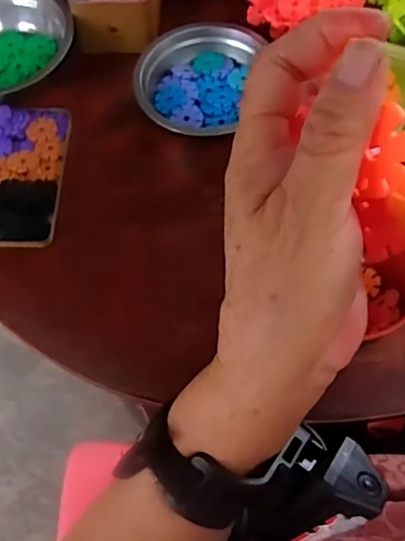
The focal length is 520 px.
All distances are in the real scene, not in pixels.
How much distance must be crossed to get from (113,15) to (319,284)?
0.51 metres

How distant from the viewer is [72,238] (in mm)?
498

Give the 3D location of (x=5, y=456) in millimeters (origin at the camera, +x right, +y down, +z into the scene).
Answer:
(-360, 338, 891)

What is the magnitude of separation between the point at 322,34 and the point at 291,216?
7.0 centimetres

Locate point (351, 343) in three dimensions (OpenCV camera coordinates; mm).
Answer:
(58, 29, 205)

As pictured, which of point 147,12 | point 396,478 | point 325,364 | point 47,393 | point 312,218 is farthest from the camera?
point 47,393

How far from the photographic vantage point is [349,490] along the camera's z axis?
0.697ft

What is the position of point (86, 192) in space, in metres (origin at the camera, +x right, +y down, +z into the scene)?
(-0.114, -0.074, 0.522)

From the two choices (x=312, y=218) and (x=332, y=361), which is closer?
(x=312, y=218)

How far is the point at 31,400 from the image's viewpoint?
3.129 feet

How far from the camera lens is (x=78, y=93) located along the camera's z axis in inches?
23.87

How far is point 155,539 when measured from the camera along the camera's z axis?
0.23m

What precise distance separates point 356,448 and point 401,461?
212 mm

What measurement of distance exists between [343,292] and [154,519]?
0.14 metres

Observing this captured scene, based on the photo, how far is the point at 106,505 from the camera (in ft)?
0.79

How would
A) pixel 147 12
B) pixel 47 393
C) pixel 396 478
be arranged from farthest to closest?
pixel 47 393
pixel 147 12
pixel 396 478

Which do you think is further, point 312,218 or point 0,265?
point 0,265

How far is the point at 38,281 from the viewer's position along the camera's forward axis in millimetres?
481

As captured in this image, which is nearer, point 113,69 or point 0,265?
point 0,265

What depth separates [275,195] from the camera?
185 mm

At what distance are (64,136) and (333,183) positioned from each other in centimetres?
43.7

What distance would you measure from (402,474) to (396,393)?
0.06 meters

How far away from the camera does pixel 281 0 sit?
0.56 metres
